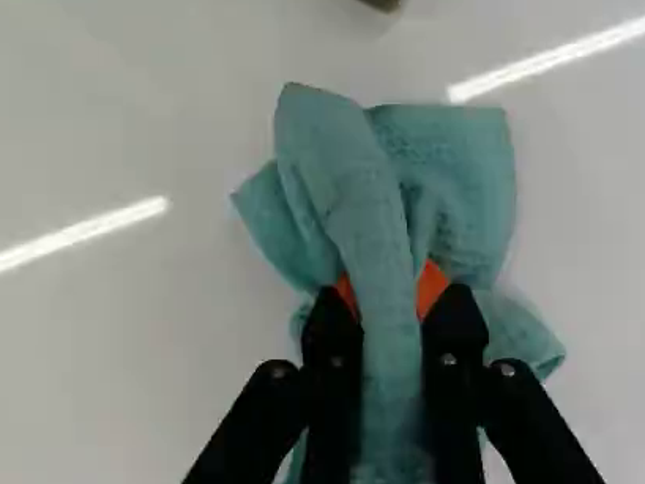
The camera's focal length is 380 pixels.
[request] Between point (123,152) and point (279,8), what's the distance? Report lengths in inches. Round it.
[reply] 5 inches
[request] Between point (603,325) and point (114,153), what's the distance? Report lengths in inches. Round it.
[reply] 12 inches
[request] Between point (347,418) and point (71,409), what's the distance? Report lengths in inches. Round it.
[reply] 8 inches
